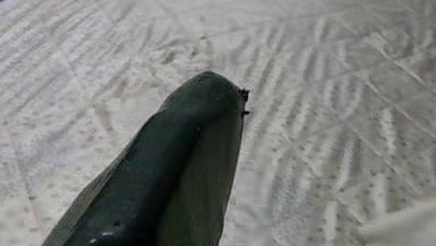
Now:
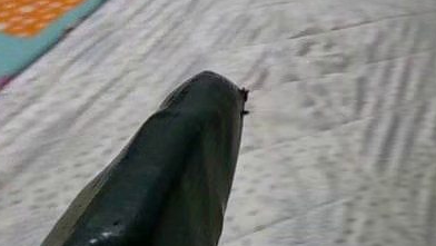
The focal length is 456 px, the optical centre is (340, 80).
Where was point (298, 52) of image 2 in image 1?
[162, 62]
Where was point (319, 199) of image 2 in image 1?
hidden
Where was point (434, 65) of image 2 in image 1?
[296, 63]
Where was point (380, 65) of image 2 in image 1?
[243, 66]
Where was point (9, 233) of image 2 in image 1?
out of view
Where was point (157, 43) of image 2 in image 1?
[13, 64]
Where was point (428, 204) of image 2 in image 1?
[273, 183]
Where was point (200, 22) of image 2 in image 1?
[63, 41]
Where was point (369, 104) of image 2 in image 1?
hidden
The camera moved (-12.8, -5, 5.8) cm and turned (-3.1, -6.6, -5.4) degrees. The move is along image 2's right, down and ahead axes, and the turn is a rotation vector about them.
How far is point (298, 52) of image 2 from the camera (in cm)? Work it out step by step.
Match in image 1: (162, 62)
Lens distortion: small
Corrected for the turn = (162, 62) rotated by (3.1, 6.6, 5.4) degrees = (223, 25)
Parallax in x = 223 - 298 = -75 px
Pixels from centre = 223 - 340 = -117 px
Depth = (focal length · move right - pixels from centre · move ahead) / parallax = (456 · (-12.8) - (-117) · 5.8) / (-75) = (-5836.8 - (-678.6)) / (-75) = -5158.2 / (-75) = 68.8 cm
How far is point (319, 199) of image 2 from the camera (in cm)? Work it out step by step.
Match in image 1: hidden, so can't triangulate
Estimated depth ≈ 50.5 cm
